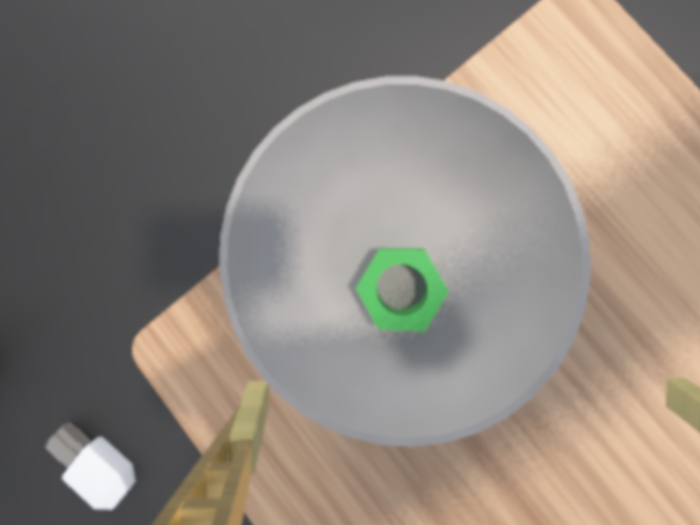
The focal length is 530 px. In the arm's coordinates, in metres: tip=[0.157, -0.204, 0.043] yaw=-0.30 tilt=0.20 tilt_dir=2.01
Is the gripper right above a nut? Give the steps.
Nut: pixel (402, 315)
Going straight down, the gripper lands at: (440, 324)
Gap right in the picture ≈ -0.016 m
Gap up in the picture ≈ 0.007 m
Picture right, in the arm's axes = (cos(yaw), sin(yaw)) = (cos(-0.30), sin(-0.30)) = (0.955, -0.296)
Picture up, in the arm's axes = (-sin(yaw), cos(yaw)) = (0.296, 0.955)
Move = gap right · picture right + gap up · picture up = -0.016 · (0.955, -0.296) + 0.007 · (0.296, 0.955) = (-0.013, 0.011) m
New position = tip + move = (0.157, -0.204) + (-0.013, 0.011) = (0.144, -0.193) m
Length of the move = √((-0.013)² + 0.011²) = 0.017 m
Lined up (within 0.02 m)? 0.017 < 0.02, so yes
